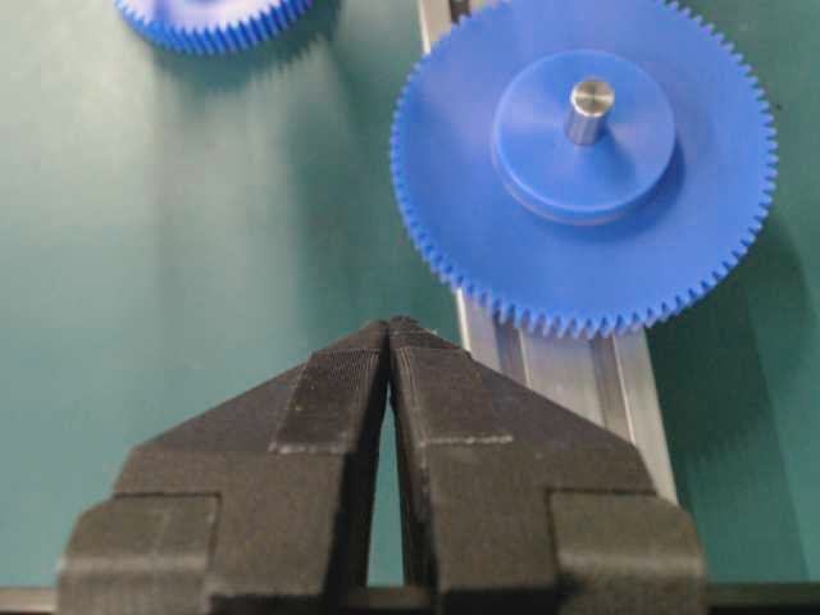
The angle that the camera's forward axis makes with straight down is 18 deg.
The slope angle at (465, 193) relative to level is 2 deg.
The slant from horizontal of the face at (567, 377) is 1 deg.
